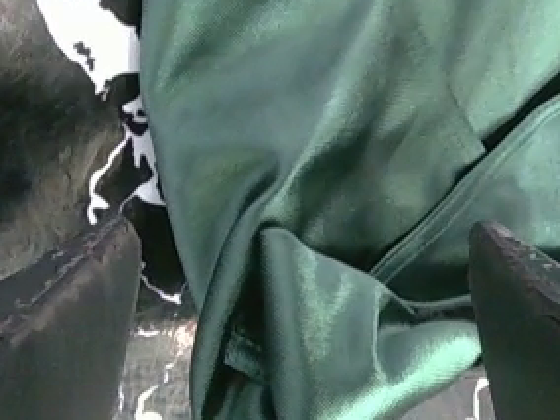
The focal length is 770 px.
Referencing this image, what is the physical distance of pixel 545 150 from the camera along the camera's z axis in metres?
0.257

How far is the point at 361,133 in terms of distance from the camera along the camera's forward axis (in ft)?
0.649

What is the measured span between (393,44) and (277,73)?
3.7 cm

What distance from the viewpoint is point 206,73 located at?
0.550 feet

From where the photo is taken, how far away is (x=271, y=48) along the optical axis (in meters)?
0.173

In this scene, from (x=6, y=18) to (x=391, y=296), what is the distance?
0.363ft

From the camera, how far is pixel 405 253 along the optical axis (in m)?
0.223

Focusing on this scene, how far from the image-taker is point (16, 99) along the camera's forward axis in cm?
15.4

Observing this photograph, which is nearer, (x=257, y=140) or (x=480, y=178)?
(x=257, y=140)

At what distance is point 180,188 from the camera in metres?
0.170

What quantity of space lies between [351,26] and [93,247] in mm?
87

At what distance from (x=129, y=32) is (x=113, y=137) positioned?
23 millimetres

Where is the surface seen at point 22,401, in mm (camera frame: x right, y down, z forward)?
(-29, 22, 91)

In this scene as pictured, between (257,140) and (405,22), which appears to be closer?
(257,140)

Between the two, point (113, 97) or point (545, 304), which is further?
point (113, 97)

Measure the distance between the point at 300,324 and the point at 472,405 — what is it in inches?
5.58

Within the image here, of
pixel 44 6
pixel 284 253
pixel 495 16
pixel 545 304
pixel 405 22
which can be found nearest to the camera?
pixel 545 304

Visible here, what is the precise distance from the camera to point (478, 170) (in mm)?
236

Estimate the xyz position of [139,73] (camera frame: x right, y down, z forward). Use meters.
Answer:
(-0.031, -0.030, 0.168)

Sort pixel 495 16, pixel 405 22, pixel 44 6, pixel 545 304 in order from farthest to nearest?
pixel 495 16, pixel 405 22, pixel 44 6, pixel 545 304

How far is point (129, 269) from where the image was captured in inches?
5.67

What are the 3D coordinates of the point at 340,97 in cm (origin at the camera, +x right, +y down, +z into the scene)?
(1.5, -2.7, 18.3)
